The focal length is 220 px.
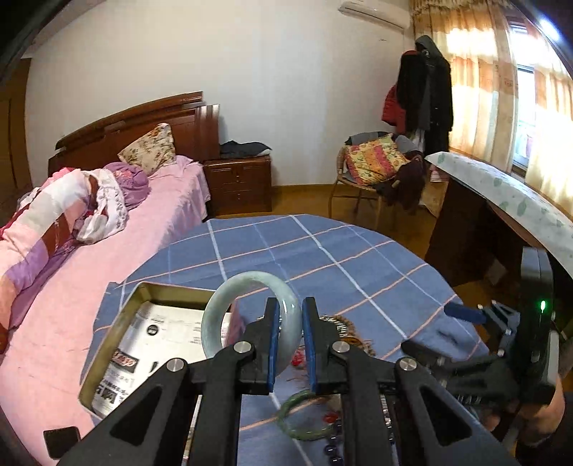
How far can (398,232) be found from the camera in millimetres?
1666

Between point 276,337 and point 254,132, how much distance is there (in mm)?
2078

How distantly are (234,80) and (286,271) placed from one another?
1946 millimetres

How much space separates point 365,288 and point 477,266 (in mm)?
1388

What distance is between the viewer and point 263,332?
0.299 feet

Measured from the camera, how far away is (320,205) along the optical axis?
2002 mm

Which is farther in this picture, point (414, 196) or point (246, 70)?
point (246, 70)

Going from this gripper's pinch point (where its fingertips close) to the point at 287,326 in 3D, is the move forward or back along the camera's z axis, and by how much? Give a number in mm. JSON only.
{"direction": "back", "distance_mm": 19}

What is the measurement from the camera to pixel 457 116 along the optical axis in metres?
1.264

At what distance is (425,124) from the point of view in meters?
1.346

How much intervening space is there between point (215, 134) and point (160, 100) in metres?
0.648

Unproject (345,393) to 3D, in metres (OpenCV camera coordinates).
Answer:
(0.020, 0.051, 0.063)

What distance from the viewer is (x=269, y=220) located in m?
0.486

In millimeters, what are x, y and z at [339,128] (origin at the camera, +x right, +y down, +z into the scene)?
(510, -1197, 1949)

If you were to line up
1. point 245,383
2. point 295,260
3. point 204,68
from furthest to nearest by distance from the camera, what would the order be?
point 204,68
point 295,260
point 245,383

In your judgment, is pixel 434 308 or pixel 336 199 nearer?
pixel 434 308

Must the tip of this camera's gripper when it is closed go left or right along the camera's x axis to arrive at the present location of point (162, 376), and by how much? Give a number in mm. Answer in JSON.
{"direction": "left", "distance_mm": 44}

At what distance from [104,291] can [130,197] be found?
65.3cm

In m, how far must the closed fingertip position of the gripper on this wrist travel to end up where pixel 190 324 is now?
0.198

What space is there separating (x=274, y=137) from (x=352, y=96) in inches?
36.03

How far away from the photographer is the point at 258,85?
1565 mm

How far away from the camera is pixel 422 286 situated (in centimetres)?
32.3

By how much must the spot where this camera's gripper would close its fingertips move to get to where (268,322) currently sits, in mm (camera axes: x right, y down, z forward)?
(-9, -1, -33)

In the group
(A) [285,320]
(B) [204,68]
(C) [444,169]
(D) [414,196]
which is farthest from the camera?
(B) [204,68]

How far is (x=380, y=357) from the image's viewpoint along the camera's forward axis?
23.3 cm

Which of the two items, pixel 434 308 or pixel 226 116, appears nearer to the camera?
pixel 434 308

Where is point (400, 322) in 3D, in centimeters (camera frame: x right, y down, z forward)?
(15.9, 10.6, 27.3)
